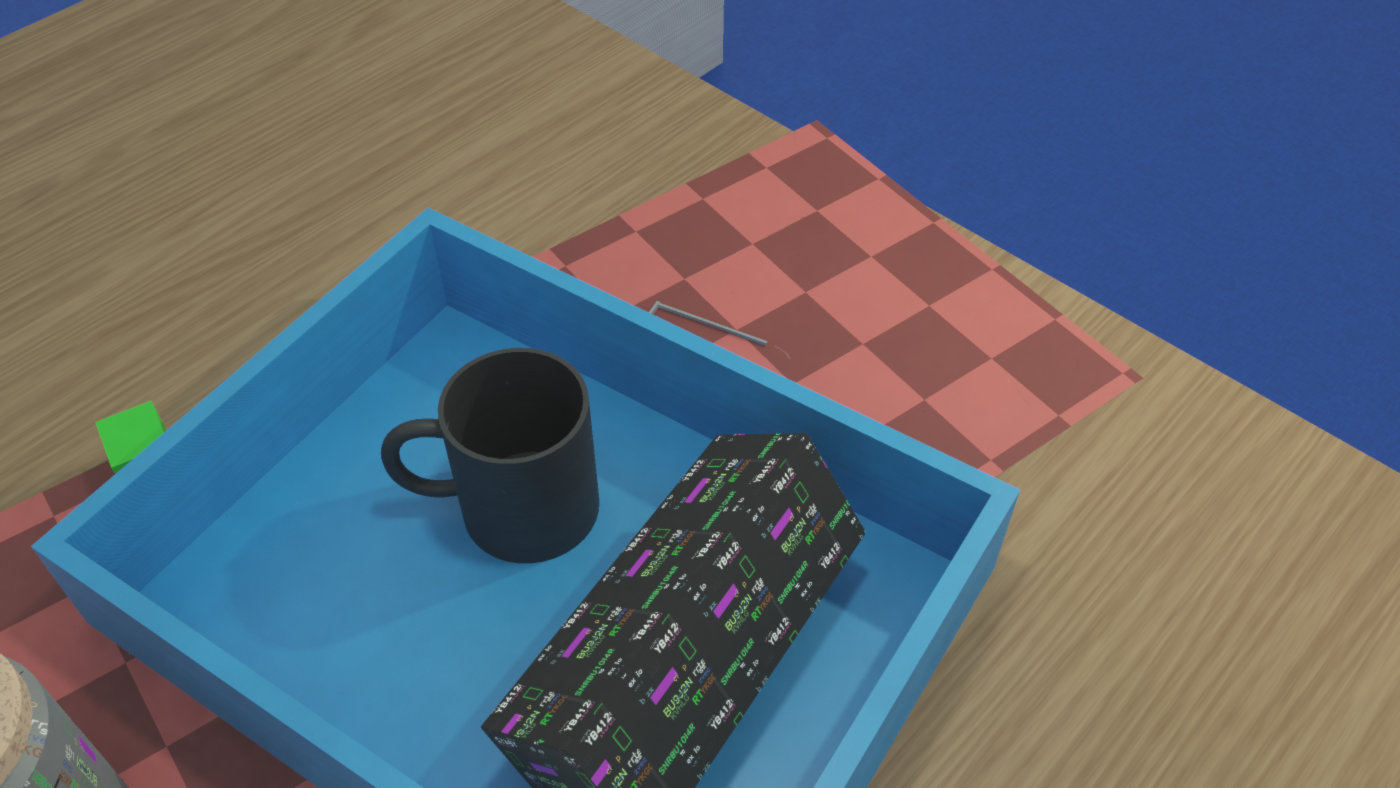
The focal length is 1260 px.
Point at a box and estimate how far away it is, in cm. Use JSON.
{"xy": [683, 623], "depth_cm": 58.3}
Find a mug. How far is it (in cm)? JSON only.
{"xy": [512, 424], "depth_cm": 73.1}
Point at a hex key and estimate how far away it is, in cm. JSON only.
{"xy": [707, 323], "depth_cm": 82.7}
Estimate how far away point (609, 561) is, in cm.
70.9
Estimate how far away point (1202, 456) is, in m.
0.761
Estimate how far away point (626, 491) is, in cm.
74.0
